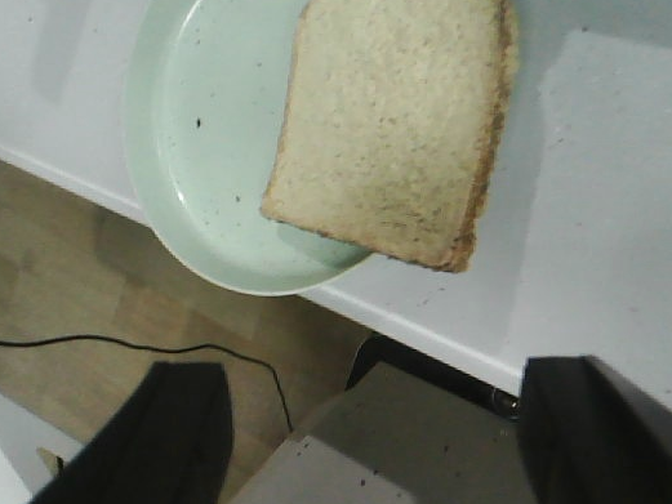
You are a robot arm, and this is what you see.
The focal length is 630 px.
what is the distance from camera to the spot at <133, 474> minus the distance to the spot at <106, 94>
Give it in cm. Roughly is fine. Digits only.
-29
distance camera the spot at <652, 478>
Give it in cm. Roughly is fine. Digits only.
8
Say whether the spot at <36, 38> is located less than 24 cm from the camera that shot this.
No
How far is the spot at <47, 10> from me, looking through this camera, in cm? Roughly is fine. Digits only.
40
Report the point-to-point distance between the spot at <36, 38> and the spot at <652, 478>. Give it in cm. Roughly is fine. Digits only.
43
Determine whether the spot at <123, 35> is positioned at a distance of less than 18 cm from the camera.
No
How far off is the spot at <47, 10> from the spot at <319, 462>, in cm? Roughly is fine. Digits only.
53
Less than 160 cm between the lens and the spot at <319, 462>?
Yes
